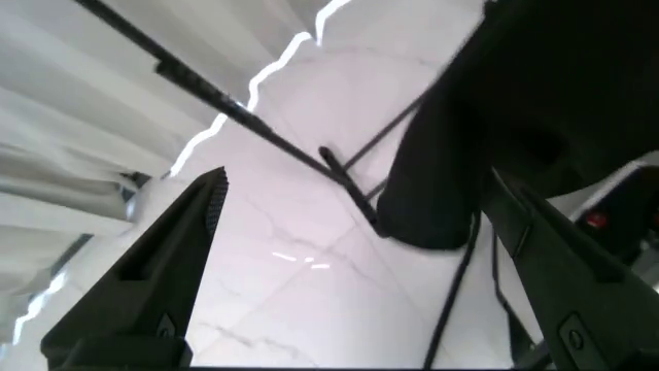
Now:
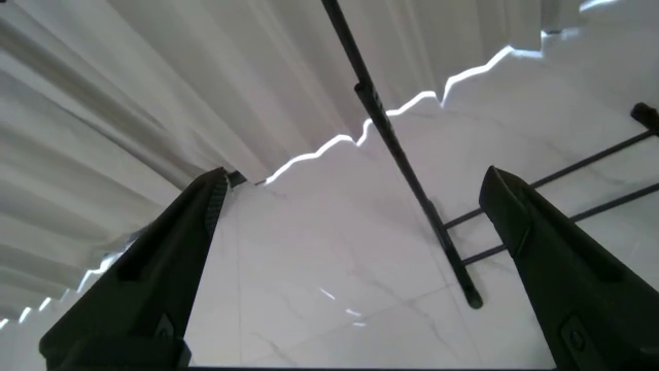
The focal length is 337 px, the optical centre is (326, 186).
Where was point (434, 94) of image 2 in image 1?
[308, 34]
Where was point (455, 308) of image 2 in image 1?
[368, 243]
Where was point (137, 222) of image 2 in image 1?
[50, 254]
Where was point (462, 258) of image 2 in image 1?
[365, 193]
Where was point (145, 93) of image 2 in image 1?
out of view
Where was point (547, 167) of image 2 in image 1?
[421, 84]
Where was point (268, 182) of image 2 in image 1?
[174, 173]
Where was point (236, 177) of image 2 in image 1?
[139, 178]
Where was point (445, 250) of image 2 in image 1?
[348, 191]
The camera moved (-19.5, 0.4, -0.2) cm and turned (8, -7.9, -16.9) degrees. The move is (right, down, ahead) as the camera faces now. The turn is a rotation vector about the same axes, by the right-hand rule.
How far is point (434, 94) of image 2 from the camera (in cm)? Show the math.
Match in image 1: (308, 34)
Lens distortion: small
With the camera's turn undone = (308, 34) rotated by (-8, 7.9, 16.9) degrees = (390, 94)
Disparity in x = 390 - 434 = -44 px
Pixels from centre = 390 - 326 = 64 px
Depth = (focal length * move right - pixels from centre * move ahead) / disparity = (337 * (-19.5) - 64 * (-0.2)) / (-44) = (-6571.5 - (-12.8)) / (-44) = -6558.7 / (-44) = 149.1 cm
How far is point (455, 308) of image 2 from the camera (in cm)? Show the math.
Match in image 1: (368, 243)
Lens distortion: small
With the camera's turn undone = (368, 243) rotated by (-8, 7.9, 16.9) degrees = (391, 312)
Disparity in x = 391 - 455 = -64 px
Pixels from centre = 391 - 326 = 65 px
Depth = (focal length * move right - pixels from centre * move ahead) / disparity = (337 * (-19.5) - 65 * (-0.2)) / (-64) = (-6571.5 - (-13)) / (-64) = -6558.5 / (-64) = 102.5 cm
